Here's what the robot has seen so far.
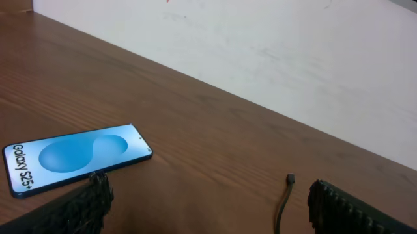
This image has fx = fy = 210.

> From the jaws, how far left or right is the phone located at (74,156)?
0.169 m to the left.
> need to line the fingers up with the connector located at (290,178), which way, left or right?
Right.
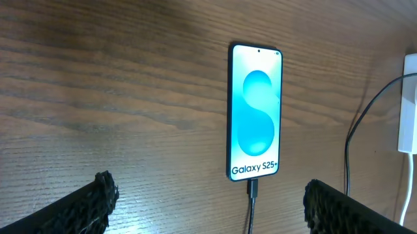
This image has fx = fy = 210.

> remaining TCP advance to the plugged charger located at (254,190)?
0.123 m.
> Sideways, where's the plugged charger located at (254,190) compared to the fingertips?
0.055 m to the right.
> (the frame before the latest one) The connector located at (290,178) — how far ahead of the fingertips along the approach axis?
0.231 m.
